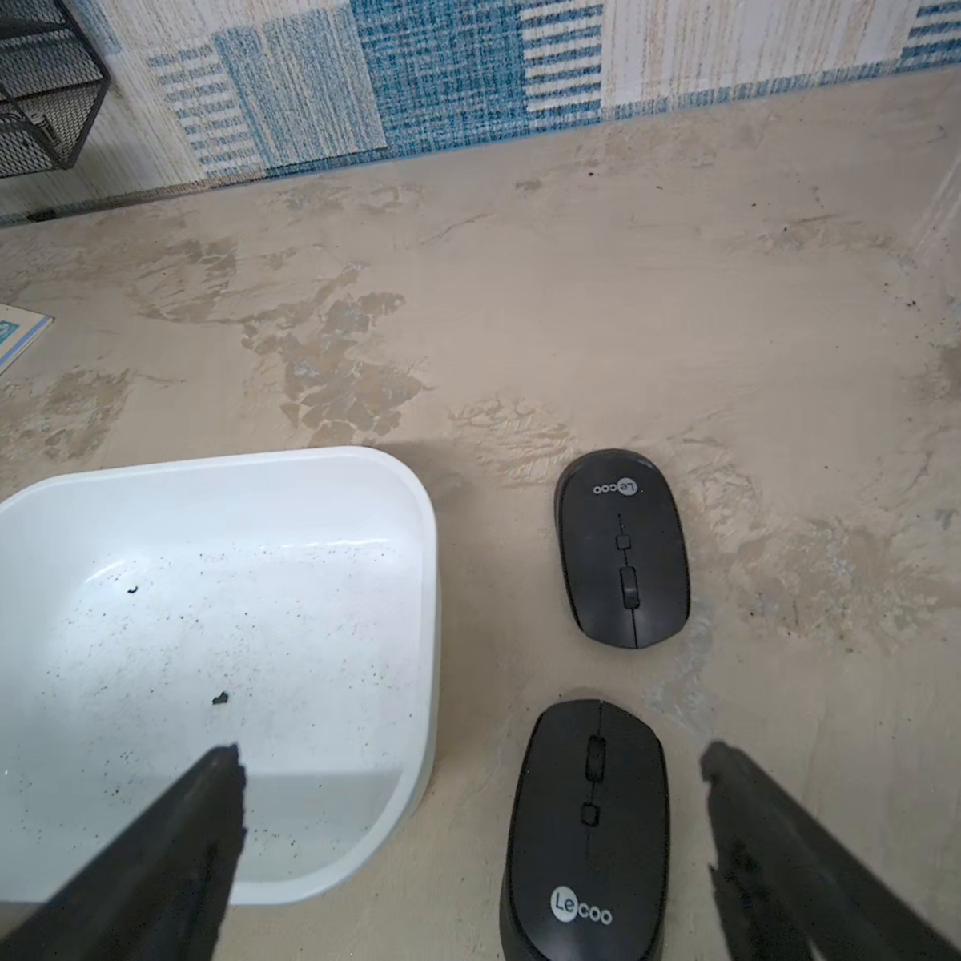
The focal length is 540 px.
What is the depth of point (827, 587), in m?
0.258
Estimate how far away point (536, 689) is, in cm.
25.7
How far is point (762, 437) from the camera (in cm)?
30.4
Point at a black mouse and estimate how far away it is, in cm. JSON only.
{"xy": [588, 830], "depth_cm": 20.1}
